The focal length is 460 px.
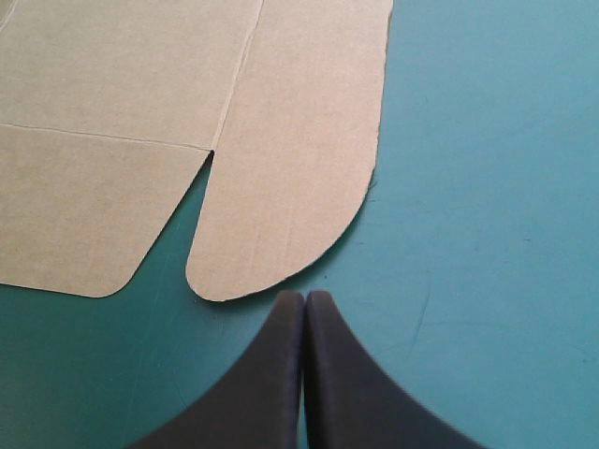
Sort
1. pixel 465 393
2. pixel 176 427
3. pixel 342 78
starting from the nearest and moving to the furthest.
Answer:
pixel 176 427 → pixel 465 393 → pixel 342 78

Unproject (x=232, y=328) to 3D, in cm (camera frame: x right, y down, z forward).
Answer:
(-3.1, 5.9, 21.8)

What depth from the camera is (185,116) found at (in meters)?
0.27

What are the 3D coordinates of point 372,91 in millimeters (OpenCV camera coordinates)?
(44, -66, 272)

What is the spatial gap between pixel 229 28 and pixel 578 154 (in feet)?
0.72

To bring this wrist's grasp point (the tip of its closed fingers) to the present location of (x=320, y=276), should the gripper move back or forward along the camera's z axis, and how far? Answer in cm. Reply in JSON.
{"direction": "forward", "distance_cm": 10.4}

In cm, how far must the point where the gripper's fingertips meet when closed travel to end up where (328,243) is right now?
11.1

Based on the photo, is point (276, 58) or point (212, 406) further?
point (276, 58)

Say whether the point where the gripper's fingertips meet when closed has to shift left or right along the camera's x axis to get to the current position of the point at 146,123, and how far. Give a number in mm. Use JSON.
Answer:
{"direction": "left", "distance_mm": 90}

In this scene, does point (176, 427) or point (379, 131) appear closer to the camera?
point (176, 427)

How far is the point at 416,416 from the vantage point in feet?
0.22

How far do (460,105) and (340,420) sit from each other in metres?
0.24

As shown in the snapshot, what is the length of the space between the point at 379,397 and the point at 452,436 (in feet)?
0.04

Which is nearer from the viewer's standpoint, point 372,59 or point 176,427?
point 176,427

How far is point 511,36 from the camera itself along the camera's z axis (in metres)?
0.29

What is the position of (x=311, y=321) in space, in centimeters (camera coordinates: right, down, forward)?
(0.3, 2.6, 10.0)

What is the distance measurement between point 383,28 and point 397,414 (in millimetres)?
268

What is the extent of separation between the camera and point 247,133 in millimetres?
264

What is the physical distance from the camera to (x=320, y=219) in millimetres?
238

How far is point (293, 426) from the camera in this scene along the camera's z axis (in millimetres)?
65

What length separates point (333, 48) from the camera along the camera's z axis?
0.29m

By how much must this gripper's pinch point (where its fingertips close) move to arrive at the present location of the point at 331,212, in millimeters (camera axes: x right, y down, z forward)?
(16, -27, 117)

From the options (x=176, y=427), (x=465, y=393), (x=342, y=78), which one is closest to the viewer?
(x=176, y=427)

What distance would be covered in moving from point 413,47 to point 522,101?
0.236 ft

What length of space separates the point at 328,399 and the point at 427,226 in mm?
174

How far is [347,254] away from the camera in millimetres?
230

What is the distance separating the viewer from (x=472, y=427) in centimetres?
19.5
